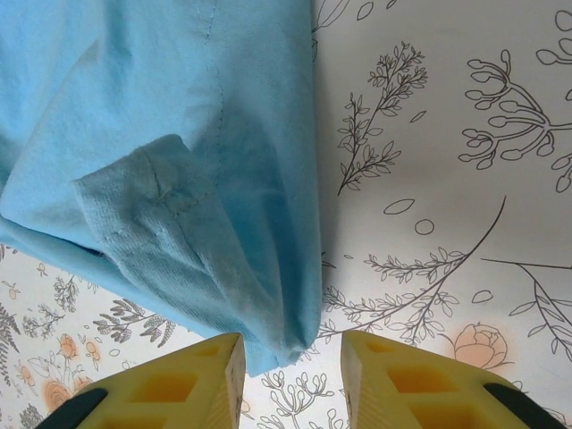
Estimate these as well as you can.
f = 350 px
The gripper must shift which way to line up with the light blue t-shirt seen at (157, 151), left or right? left
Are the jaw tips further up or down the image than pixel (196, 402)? up
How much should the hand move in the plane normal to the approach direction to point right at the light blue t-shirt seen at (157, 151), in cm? 3.8 cm to the left, 4.6 cm up
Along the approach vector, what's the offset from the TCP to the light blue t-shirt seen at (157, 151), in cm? 2.9 cm
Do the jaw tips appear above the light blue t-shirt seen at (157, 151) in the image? no
